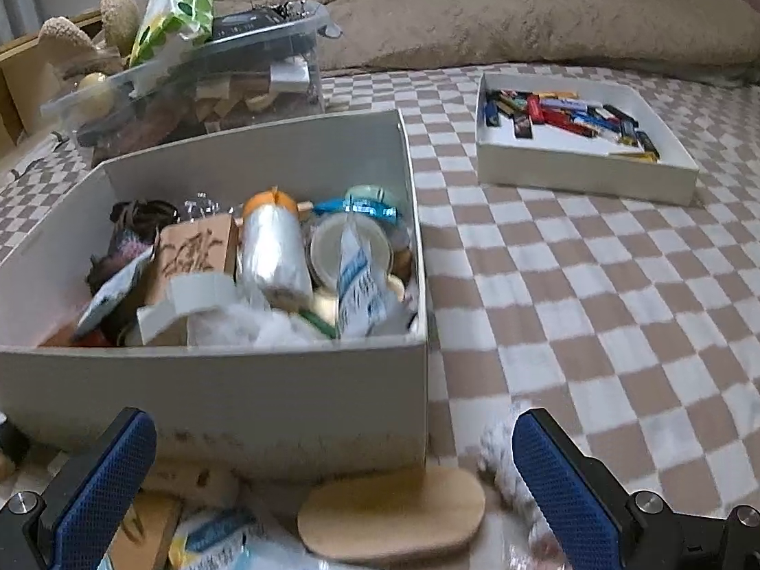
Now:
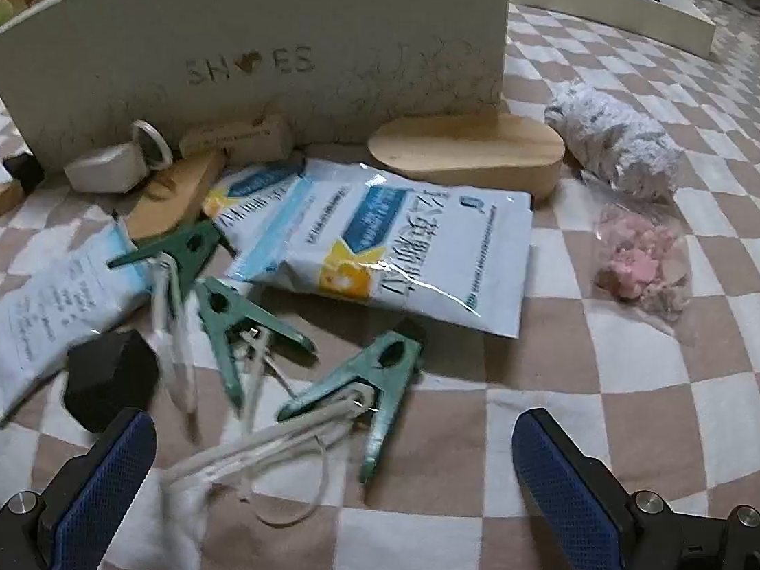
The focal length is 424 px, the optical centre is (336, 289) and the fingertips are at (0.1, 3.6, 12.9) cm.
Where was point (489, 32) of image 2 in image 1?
[410, 422]
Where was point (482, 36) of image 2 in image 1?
[400, 425]
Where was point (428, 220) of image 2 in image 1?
out of view
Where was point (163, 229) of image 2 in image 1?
out of view
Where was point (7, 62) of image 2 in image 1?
out of view
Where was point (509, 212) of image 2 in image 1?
out of view
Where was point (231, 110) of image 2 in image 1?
[180, 458]
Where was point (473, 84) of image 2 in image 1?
[397, 455]
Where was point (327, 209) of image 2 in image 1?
out of view
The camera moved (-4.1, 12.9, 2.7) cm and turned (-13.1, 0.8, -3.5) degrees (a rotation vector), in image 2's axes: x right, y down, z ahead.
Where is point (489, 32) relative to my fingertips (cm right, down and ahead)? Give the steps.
Same point in image 1: (410, 422)
Lens distortion: too large to triangulate
Depth by eye: about 15.0 cm
Right of the camera: about 6.6 cm
Down from the camera: about -11.1 cm
From the fingertips = (right, down, depth) - fingertips = (6.6, -11.1, 15.0) - (0.1, 3.6, 12.9) = (6.5, -14.7, 2.1) cm
If I closed now, would that point be between the fingertips? no
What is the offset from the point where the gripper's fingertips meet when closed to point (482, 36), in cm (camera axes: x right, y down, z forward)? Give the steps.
Same point in image 1: (400, 425)
Lens distortion: too large to triangulate
Depth by eye: about 15.2 cm
Right of the camera: about 6.3 cm
Down from the camera: about -11.0 cm
From the fingertips = (right, down, depth) - fingertips = (6.3, -11.0, 15.2) - (0.1, 3.6, 12.9) = (6.2, -14.6, 2.3) cm
If I closed now, would that point be between the fingertips? no
